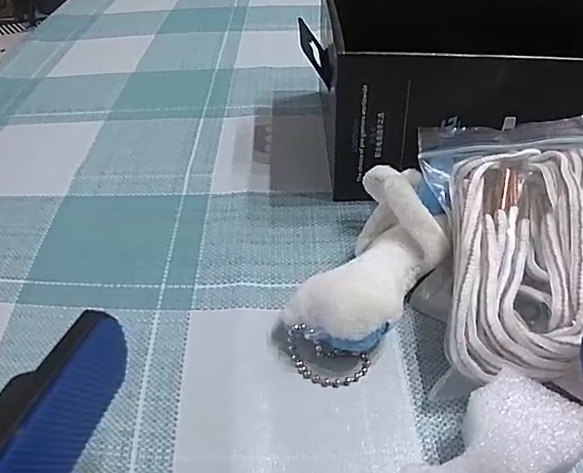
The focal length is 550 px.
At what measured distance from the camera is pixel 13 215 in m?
0.249

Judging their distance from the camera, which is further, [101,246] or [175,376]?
[101,246]

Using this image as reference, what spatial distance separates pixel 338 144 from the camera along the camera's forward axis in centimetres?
23.2

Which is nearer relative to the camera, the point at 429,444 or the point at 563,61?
the point at 429,444

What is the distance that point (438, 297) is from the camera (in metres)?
0.197

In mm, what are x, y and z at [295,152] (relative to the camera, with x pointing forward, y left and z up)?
(287, -2, 44)

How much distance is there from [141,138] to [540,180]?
0.216 meters

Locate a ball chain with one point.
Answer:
(332, 382)

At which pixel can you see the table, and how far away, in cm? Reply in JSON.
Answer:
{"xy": [76, 135], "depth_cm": 30.6}

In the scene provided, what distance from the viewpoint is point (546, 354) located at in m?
0.150

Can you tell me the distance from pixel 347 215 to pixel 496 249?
0.281ft

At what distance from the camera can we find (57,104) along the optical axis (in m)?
0.338

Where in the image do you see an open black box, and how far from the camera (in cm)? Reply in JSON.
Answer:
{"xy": [501, 90], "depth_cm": 21.6}

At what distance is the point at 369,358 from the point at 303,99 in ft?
0.643

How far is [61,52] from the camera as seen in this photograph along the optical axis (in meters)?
0.409

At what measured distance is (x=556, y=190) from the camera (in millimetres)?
183

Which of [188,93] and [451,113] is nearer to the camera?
[451,113]

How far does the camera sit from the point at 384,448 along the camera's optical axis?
0.159 metres

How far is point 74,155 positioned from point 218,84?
113 millimetres

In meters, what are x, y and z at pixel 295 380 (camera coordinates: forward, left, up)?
(0.181, -0.001, -0.049)
